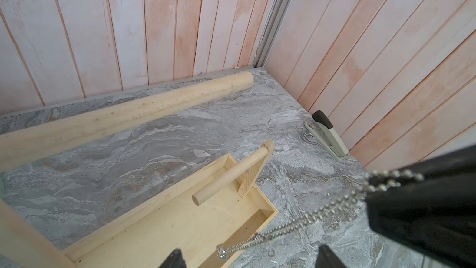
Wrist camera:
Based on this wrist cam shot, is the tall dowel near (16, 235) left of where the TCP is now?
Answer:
yep
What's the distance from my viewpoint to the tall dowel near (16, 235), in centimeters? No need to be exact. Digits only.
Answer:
14
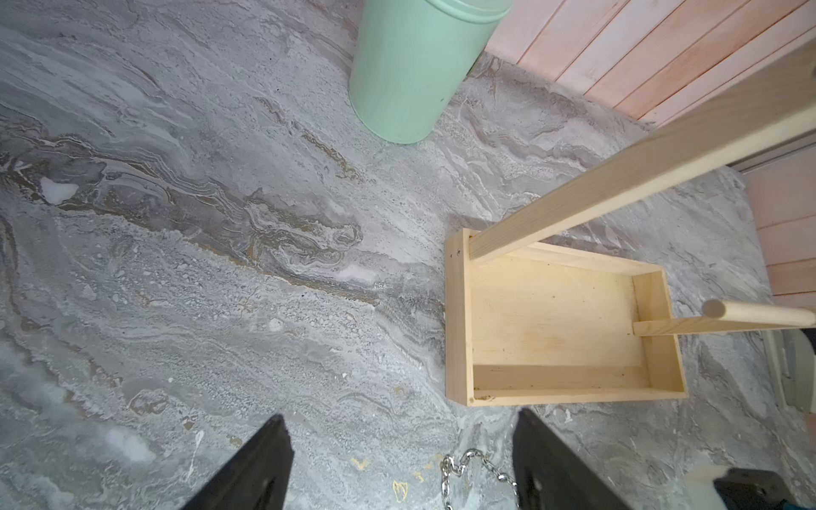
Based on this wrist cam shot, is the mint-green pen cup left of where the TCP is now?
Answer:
nope
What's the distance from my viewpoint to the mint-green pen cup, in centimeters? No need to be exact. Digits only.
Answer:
21
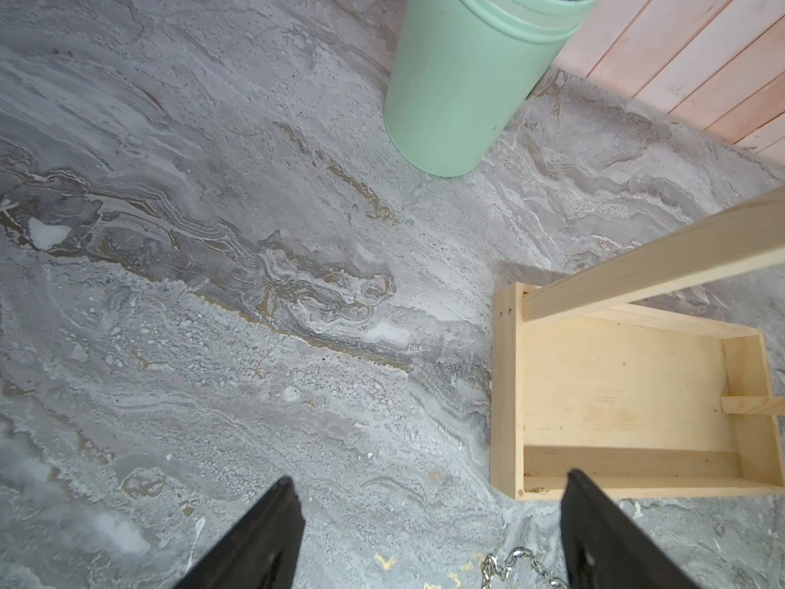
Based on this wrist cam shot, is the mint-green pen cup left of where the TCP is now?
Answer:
nope
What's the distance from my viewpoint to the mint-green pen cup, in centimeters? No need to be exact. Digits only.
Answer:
19
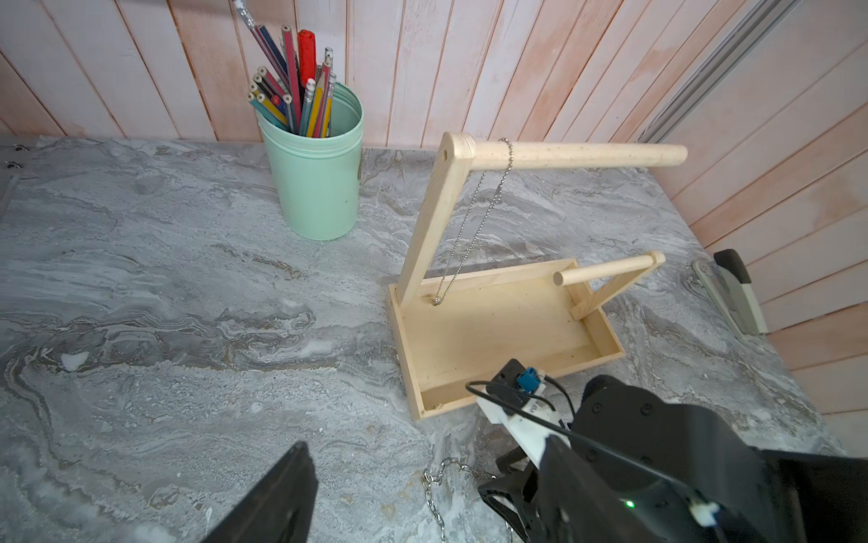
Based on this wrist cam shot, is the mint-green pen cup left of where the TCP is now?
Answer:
yep
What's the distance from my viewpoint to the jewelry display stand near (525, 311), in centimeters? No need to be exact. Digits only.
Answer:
45
